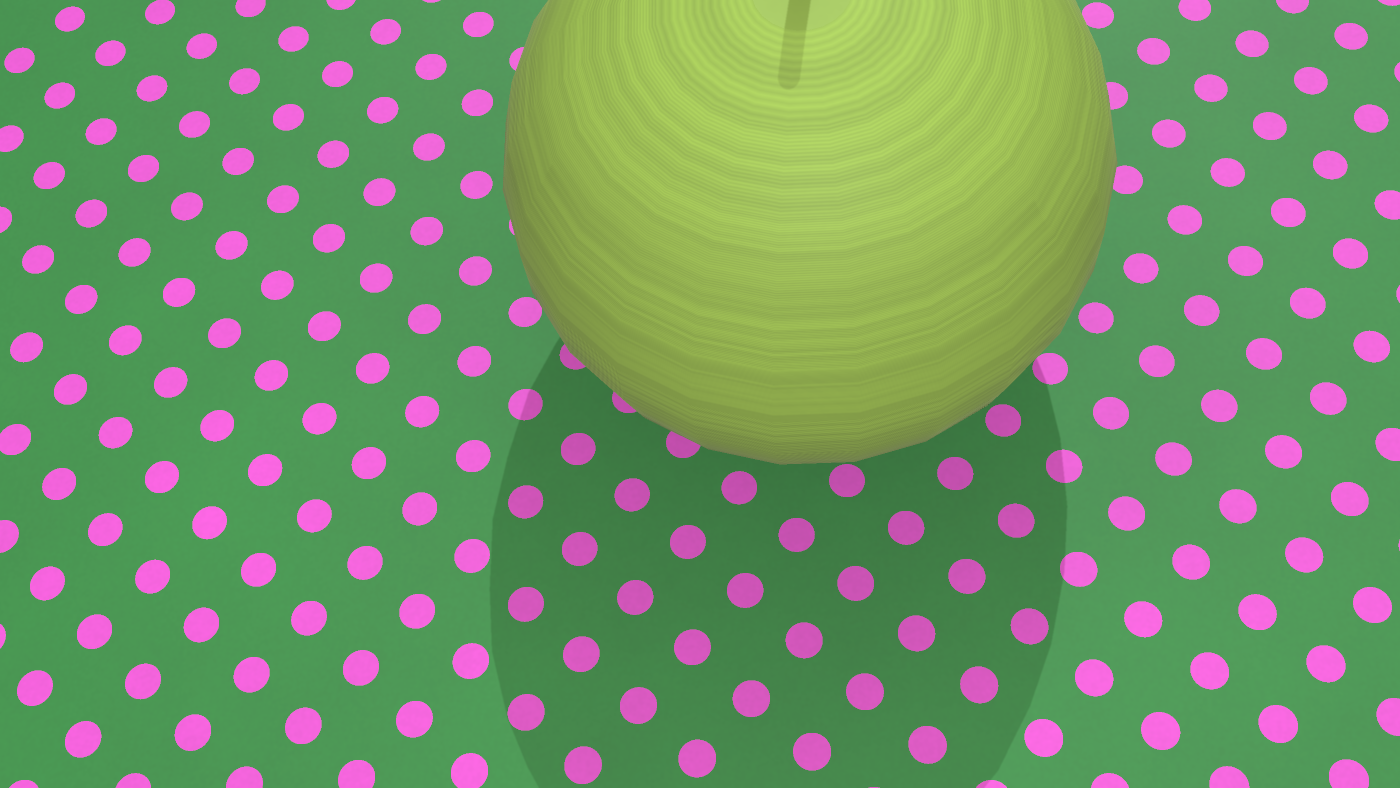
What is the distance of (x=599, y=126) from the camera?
0.672ft

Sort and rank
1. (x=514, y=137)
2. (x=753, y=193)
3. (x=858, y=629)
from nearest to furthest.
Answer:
(x=753, y=193) → (x=514, y=137) → (x=858, y=629)

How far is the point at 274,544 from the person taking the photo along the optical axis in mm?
258

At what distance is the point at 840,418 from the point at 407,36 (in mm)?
122

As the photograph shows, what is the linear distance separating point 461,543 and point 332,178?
68mm

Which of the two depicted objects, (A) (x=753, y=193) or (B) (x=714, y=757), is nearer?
(A) (x=753, y=193)

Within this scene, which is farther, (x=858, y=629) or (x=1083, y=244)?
(x=858, y=629)

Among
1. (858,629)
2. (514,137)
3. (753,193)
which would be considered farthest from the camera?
(858,629)

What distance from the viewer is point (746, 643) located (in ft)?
0.808

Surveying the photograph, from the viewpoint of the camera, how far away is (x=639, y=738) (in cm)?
24.2

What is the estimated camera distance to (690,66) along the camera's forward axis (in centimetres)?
20.0

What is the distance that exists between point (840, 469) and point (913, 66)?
0.076 metres

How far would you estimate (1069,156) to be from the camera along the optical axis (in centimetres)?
20.8

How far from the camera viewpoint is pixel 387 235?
0.278 meters

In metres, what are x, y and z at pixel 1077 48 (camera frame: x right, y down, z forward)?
(0.046, -0.042, 0.213)

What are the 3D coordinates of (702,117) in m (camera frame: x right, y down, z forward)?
(0.000, -0.031, 0.199)

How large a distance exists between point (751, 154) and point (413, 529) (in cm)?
9.0

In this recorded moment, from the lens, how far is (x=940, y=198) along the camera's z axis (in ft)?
0.651

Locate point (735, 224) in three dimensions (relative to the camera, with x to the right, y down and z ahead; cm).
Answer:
(0.4, -1.9, 19.8)

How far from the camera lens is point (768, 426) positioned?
216 mm

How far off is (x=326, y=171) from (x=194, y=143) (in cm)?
2.4

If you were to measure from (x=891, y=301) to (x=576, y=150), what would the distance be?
4.2 centimetres
